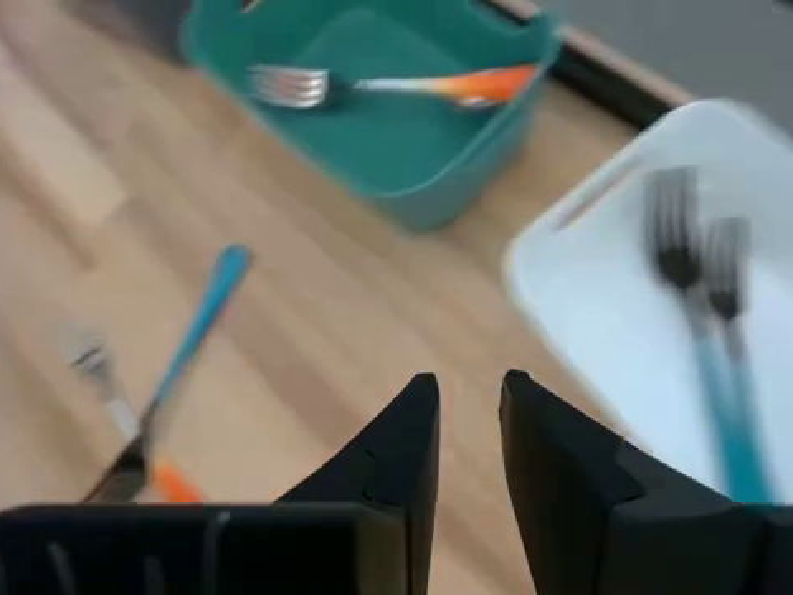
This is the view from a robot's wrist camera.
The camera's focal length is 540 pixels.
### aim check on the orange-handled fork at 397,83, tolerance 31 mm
no

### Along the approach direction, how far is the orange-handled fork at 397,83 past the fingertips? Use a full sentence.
Along the gripper's pointing direction, the orange-handled fork at 397,83 lies ahead of the fingertips by 0.273 m.

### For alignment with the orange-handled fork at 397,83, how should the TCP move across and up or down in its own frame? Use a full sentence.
Aligning the claw with the orange-handled fork at 397,83 in the gripper's own frame takes 0.028 m left and 0.065 m up.

